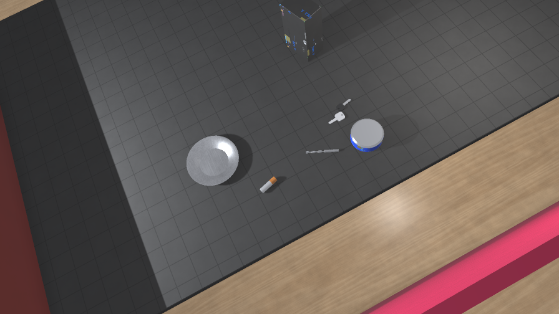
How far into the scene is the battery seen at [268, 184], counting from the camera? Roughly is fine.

The depth of the battery seen at [268, 184] is 1.02 meters.

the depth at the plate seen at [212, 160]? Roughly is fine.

The image puts the plate seen at [212, 160] at a depth of 1.08 meters.

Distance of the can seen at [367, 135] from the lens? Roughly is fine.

From where the picture was taken, the can seen at [367, 135] is about 1.02 meters away.

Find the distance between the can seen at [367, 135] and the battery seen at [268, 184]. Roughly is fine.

Measured point to point, the can seen at [367, 135] and the battery seen at [268, 184] are 0.29 meters apart.

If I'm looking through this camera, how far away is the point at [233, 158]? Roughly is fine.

The point at [233, 158] lies at roughly 1.07 meters from the camera.

